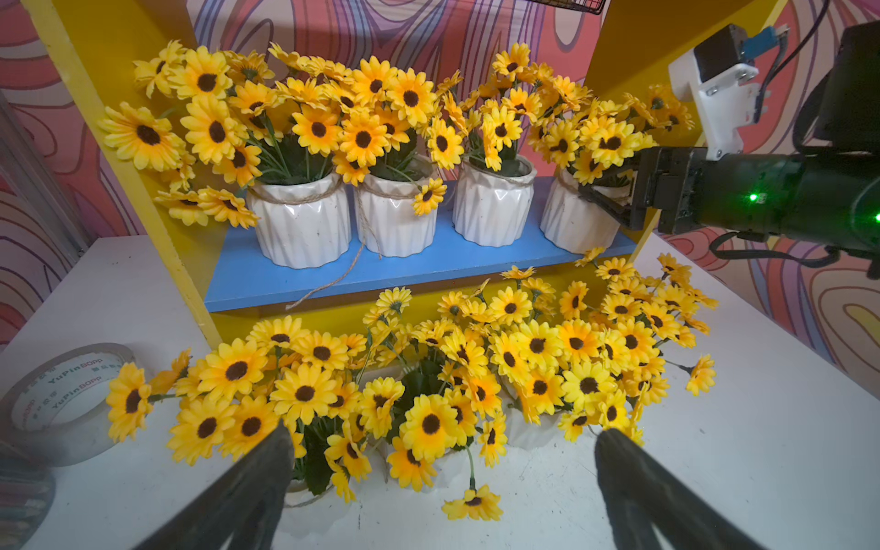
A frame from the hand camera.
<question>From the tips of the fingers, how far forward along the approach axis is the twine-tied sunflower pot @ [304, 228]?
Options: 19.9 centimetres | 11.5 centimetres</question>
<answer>19.9 centimetres</answer>
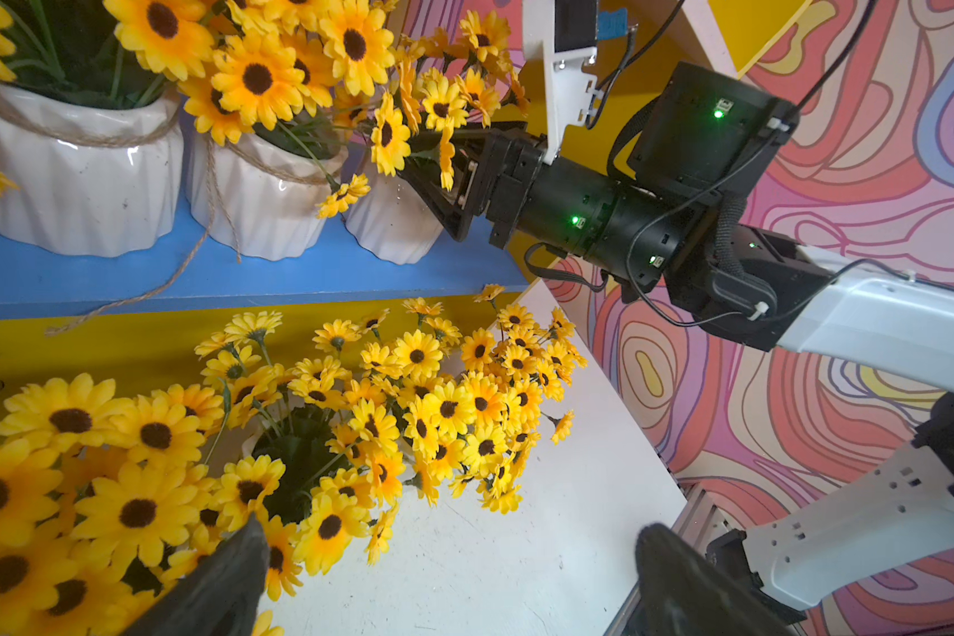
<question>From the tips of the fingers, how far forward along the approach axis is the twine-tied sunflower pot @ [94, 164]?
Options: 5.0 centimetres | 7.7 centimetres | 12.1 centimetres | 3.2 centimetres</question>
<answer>12.1 centimetres</answer>
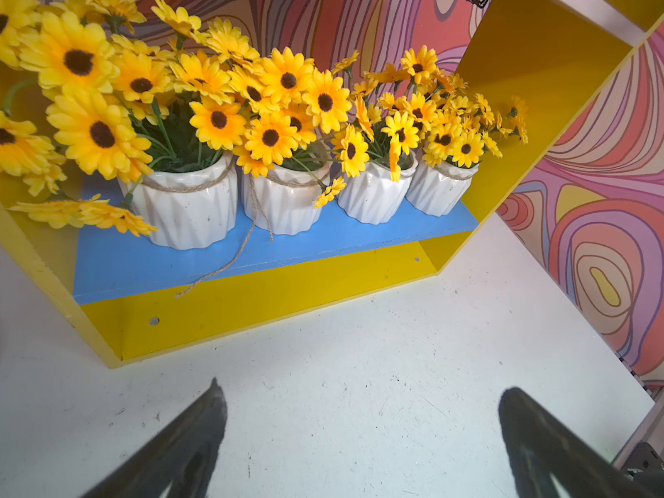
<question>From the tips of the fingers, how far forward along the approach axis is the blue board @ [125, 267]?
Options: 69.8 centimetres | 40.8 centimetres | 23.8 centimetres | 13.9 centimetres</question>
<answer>13.9 centimetres</answer>
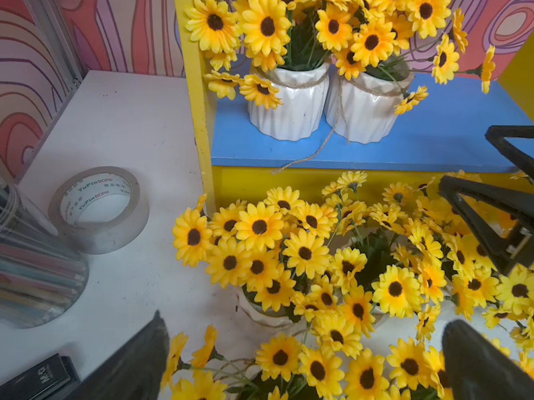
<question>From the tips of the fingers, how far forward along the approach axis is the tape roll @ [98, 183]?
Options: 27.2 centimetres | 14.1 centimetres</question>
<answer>27.2 centimetres</answer>
